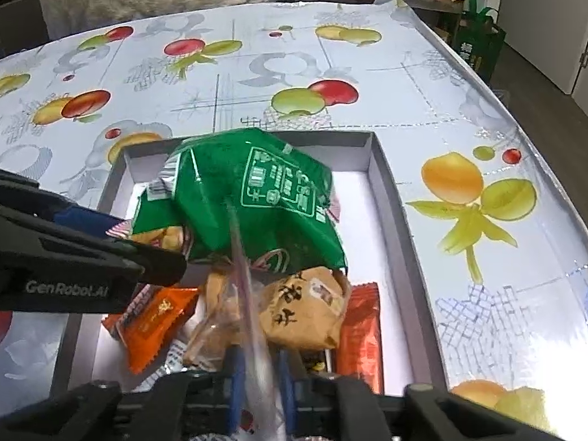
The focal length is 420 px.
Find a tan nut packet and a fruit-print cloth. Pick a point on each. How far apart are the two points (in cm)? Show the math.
Tan nut packet: pixel (303, 315), depth ≈ 18.8 cm
Fruit-print cloth: pixel (526, 305), depth ≈ 23.4 cm
Offset in the image plane ≈ 15.6 cm
Depth offset = 23.4 - 18.8 = 4.6 cm
Distance = √(offset in the image plane² + depth offset²) = √(15.6² + 4.6²) = 16.3 cm
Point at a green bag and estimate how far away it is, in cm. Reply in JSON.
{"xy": [479, 37], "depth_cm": 123.7}
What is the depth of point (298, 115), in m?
0.39
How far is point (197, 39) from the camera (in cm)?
52.8
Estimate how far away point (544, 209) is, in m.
0.26
